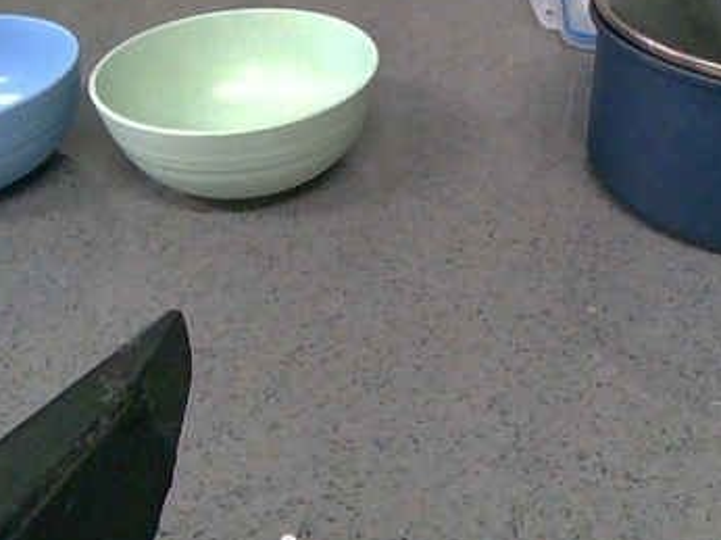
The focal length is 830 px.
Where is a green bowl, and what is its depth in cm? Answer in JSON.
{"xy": [234, 105], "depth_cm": 45.1}
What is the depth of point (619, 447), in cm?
27.3
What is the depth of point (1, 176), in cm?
37.6
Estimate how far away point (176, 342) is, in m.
0.095
